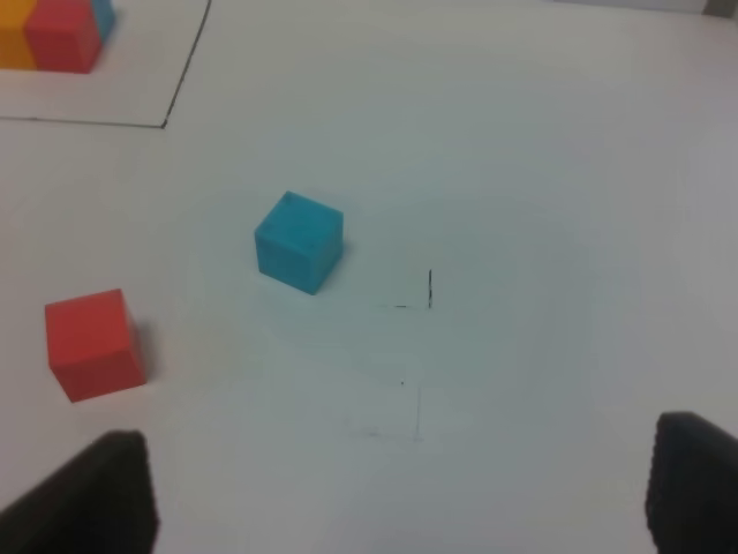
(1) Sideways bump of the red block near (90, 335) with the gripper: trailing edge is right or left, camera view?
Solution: Right
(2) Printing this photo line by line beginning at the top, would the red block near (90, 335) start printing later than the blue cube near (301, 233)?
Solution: Yes
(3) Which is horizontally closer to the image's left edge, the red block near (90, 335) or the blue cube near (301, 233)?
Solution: The red block
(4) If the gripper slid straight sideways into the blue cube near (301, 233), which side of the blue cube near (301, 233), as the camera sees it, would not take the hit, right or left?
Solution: Left
